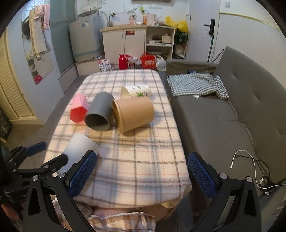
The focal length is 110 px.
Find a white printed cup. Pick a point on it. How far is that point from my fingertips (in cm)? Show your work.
Where the fingertips would meet: pixel (144, 150), depth ≈ 12.9 cm
White printed cup: pixel (135, 91), depth ≈ 32.1 cm
Ahead = object depth − fingertip depth = 32.1 − 12.9 = 19.2 cm
Right of the fingertips ≈ -2.3 cm
Down from the fingertips ≈ -12.2 cm
Total distance = √(ahead² + right² + down²) = √(19.2² + (-2.3)² + (-12.2)²) = 22.9 cm
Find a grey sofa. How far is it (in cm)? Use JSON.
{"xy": [232, 114], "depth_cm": 63.0}
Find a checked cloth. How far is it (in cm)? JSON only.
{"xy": [196, 83], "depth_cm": 78.9}
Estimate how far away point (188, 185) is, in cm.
20.3
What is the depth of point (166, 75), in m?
1.009
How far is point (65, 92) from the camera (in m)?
1.363
